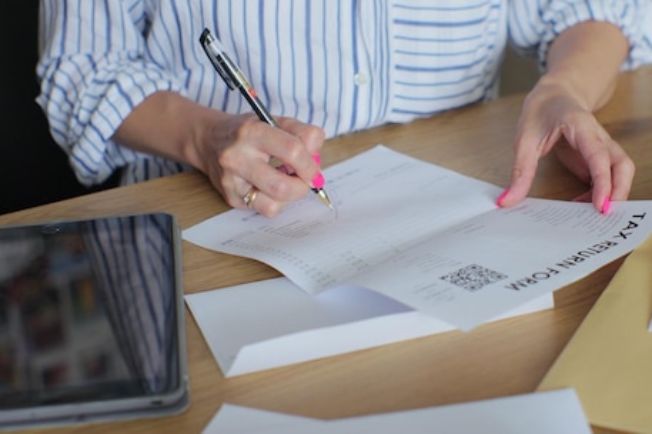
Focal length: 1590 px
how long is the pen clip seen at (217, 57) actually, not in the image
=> 0.042 m
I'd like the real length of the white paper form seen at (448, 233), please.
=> 0.275 m
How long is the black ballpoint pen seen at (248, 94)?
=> 0.143 m
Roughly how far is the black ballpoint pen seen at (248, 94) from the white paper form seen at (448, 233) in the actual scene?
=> 0.172 m
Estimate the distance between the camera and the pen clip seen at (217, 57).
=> 1.036 m
